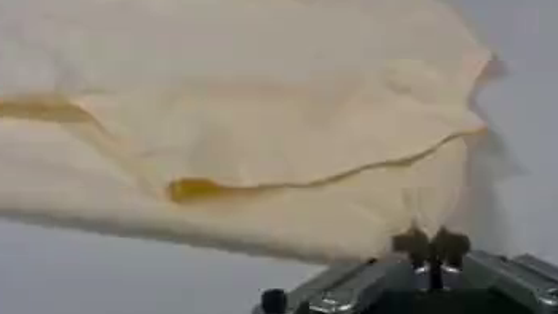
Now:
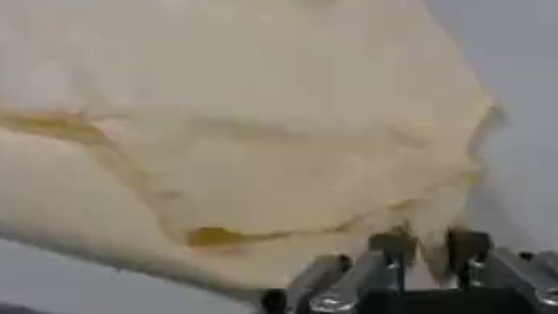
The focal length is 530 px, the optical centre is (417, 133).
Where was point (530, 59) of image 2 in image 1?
out of view
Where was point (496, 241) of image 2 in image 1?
out of view
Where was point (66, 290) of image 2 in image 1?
out of view
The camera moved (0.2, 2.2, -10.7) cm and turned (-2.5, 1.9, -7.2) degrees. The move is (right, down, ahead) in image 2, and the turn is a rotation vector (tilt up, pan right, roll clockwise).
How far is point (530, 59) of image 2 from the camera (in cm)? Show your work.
Match in image 1: out of view, so can't triangulate
Estimated depth: about 50.1 cm
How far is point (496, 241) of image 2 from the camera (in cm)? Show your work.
Match in image 1: out of view, so can't triangulate
Estimated depth: about 30.1 cm
